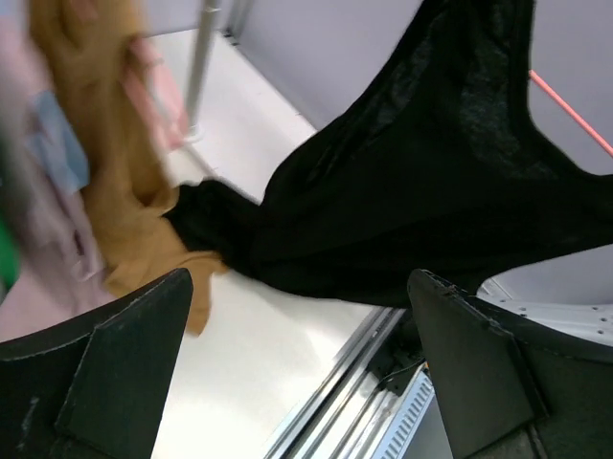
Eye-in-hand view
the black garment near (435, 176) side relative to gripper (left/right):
Right.
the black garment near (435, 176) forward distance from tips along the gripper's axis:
17 centimetres.
